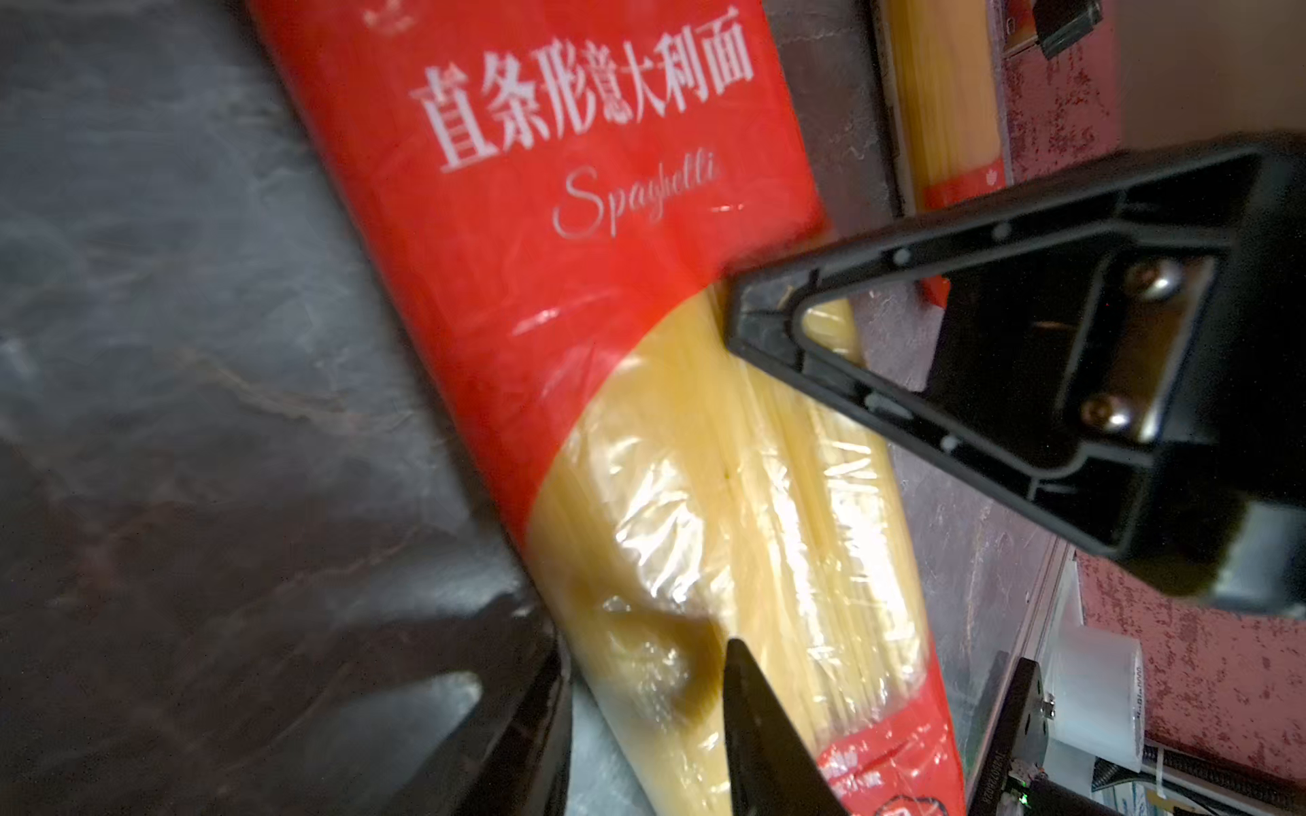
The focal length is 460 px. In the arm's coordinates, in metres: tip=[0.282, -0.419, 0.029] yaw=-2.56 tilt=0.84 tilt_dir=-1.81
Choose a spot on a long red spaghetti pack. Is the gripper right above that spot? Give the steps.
Long red spaghetti pack: pixel (600, 283)
Where the gripper would land: (644, 671)
Error right in the picture: about -0.018 m
Error up in the picture: about 0.068 m
Picture right, in the arm's axes = (cos(yaw), sin(yaw)) = (cos(-2.56), sin(-2.56)) = (-0.836, -0.549)
Picture up, in the arm's axes = (-sin(yaw), cos(yaw)) = (0.549, -0.836)
Move = error right * picture right + error up * picture up = -0.018 * (-0.836, -0.549) + 0.068 * (0.549, -0.836) = (0.052, -0.047) m
Goal = tip + move = (0.282, -0.419) + (0.052, -0.047) = (0.334, -0.466) m
Length of the move = sqrt(0.052^2 + (-0.047)^2) = 0.070 m
Lined up (within 0.02 m)? 0.070 >= 0.02, so no
